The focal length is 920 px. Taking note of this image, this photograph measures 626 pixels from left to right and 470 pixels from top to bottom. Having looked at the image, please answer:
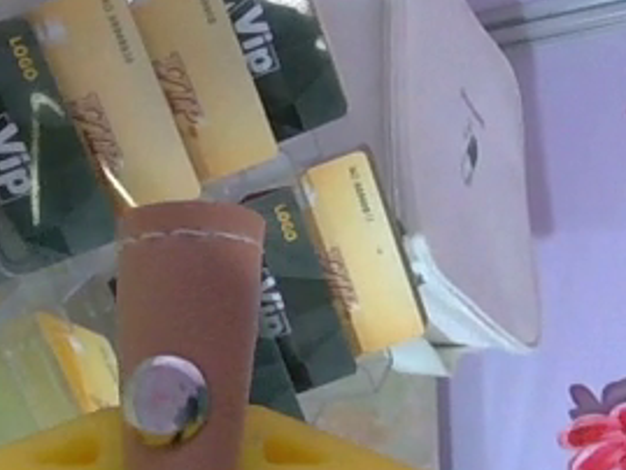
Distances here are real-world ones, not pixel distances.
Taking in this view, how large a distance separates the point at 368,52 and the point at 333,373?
0.193m

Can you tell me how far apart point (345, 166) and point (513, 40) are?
1.862 feet

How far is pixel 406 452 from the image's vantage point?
2.246 feet

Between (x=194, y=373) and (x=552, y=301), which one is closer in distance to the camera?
(x=194, y=373)

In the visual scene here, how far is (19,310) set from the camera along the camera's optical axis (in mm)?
325

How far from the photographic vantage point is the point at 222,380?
72 mm

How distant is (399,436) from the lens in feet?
2.215

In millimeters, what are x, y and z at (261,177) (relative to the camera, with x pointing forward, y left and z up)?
(347, 19, 22)

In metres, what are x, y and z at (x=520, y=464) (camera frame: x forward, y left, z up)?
(0.786, -0.160, -0.178)

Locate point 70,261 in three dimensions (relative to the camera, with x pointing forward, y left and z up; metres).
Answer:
(0.320, 0.086, -0.010)

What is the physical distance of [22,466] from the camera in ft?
0.253

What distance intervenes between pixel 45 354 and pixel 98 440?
270 millimetres

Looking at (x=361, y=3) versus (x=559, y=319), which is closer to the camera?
(x=361, y=3)

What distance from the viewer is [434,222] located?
496 mm

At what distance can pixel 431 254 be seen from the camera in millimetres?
478

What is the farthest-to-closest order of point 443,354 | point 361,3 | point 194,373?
point 443,354 → point 361,3 → point 194,373

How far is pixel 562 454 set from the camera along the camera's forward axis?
77.4cm

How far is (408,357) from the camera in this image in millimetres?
599

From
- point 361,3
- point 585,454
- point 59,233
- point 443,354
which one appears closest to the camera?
point 59,233

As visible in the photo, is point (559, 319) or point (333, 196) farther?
point (559, 319)

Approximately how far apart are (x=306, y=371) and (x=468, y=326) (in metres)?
0.216

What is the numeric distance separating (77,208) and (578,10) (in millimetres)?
648

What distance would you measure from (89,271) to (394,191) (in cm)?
19.2
